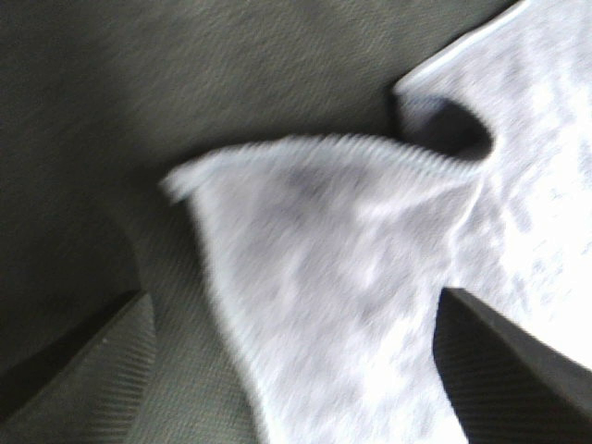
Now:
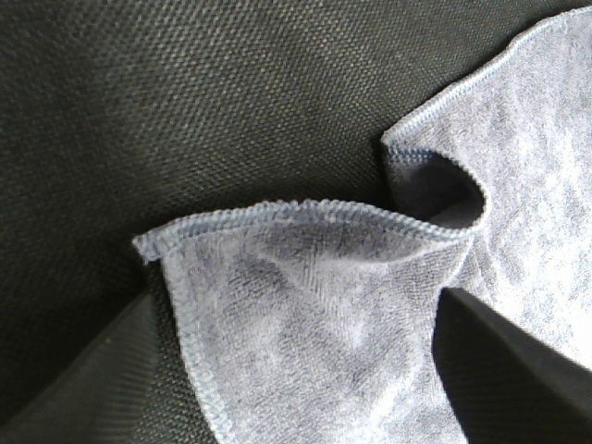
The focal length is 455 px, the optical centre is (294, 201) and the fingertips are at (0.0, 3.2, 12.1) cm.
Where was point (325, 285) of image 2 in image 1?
[342, 225]
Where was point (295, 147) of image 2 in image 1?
[313, 93]
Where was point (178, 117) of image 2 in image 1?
[203, 60]
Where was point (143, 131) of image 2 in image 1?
[172, 73]
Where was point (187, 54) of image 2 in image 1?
[209, 3]
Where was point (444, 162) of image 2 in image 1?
[456, 108]
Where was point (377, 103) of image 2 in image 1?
[392, 52]
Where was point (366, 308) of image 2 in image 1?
[379, 251]
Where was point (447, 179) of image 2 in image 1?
[459, 125]
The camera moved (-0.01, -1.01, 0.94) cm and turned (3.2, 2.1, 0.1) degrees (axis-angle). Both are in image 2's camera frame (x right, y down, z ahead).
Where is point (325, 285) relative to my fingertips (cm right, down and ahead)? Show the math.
Same point in image 1: (342, 225)
Lens distortion: small
With the camera's turn undone = (342, 225) rotated by (-3.2, -2.1, -0.1) degrees = (325, 250)
Parallax in y = 250 - 285 = -35 px
Pixels from centre = 250 - 201 = 49 px
Depth = (focal length × move down - pixels from centre × move ahead) / parallax = (455 × (-1.01) - 49 × 0.94) / (-35) = (-459.55 - 46.06) / (-35) = -505.61 / (-35) = 14.4 cm
Right of the camera = (x - centre x) × depth / focal length = (325 - 294) × 14.4 / 455 = 1.0 cm
Down from the camera = (y - centre y) × depth / focal length = (285 - 201) × 14.4 / 455 = 2.7 cm
From the fingertips = (right, down, depth) - fingertips = (1.0, 2.7, 14.4) - (0.0, 3.2, 12.1) = (1.0, -0.5, 2.3) cm
Between the fingers? no
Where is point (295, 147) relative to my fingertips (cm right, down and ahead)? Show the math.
Same point in image 1: (313, 93)
Lens distortion: small
With the camera's turn undone = (313, 93) rotated by (-3.2, -2.1, -0.1) degrees = (296, 120)
Parallax in y = 120 - 147 = -27 px
Pixels from centre = 120 - 201 = -81 px
Depth = (focal length × move down - pixels from centre × move ahead) / parallax = (455 × (-1.01) - (-81) × 0.94) / (-27) = (-459.55 - (-76.14)) / (-27) = -383.41 / (-27) = 14.2 cm
Right of the camera = (x - centre x) × depth / focal length = (295 - 294) × 14.2 / 455 = 0.0 cm
Down from the camera = (y - centre y) × depth / focal length = (147 - 201) × 14.2 / 455 = -1.7 cm
From the fingertips = (right, down, depth) - fingertips = (0.0, -1.7, 14.2) - (0.0, 3.2, 12.1) = (0.0, -4.9, 2.1) cm
Between the fingers? no
